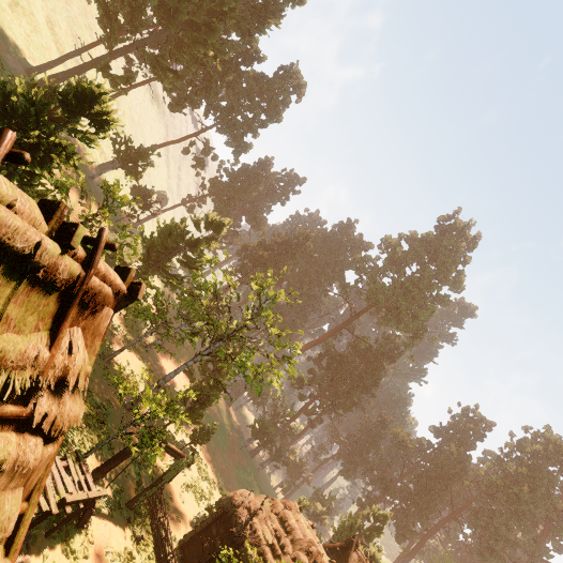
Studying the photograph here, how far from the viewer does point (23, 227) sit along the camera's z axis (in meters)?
3.77

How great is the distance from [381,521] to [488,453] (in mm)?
41571

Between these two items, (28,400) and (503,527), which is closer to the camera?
(28,400)

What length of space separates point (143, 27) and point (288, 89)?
19003 mm

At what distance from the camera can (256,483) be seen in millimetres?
45706

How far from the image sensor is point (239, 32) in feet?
115

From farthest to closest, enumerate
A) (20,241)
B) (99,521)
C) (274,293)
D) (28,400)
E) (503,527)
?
1. (503,527)
2. (274,293)
3. (99,521)
4. (28,400)
5. (20,241)

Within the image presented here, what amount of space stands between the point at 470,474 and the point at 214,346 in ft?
217

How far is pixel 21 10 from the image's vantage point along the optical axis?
36.2m

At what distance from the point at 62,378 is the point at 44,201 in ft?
8.14

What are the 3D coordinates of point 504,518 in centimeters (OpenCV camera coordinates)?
(3541, 3723, 5620)

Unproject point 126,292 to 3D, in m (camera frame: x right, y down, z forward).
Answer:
(-2.82, 0.18, 6.35)

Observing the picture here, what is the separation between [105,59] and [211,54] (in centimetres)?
941

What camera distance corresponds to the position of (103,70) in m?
29.9

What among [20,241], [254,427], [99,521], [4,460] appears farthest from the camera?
[254,427]

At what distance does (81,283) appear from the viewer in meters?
4.95

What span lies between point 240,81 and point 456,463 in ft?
224

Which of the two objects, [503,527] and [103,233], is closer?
[103,233]

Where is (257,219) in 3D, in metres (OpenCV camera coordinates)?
(-4.27, -11.35, 61.37)

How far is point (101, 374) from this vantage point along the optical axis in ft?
77.9

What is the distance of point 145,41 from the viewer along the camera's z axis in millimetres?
32365

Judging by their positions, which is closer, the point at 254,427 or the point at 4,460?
the point at 4,460

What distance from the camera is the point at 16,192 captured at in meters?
3.87
